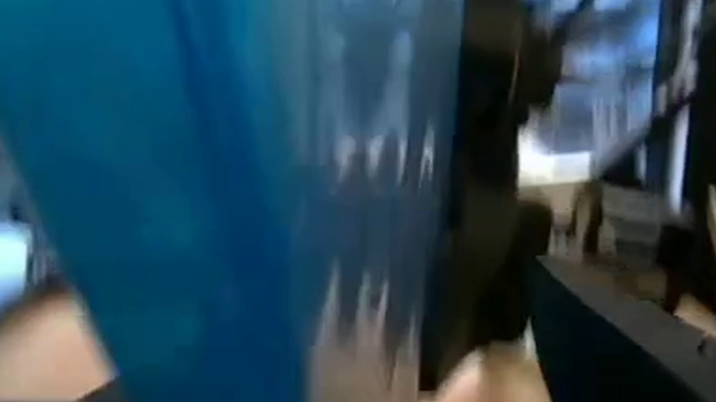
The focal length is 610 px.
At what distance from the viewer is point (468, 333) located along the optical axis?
0.190 m

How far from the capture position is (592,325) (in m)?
0.080

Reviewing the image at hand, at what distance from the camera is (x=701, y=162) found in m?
0.630

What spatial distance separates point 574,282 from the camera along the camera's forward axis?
0.090 meters

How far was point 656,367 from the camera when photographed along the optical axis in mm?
65

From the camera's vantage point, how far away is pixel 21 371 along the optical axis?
0.547 metres

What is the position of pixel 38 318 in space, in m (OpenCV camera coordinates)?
(-0.340, 0.125, 0.648)

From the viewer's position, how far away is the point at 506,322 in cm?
22.0

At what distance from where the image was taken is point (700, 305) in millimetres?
653

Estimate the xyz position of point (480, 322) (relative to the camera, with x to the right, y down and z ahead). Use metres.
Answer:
(0.040, 0.039, 0.200)
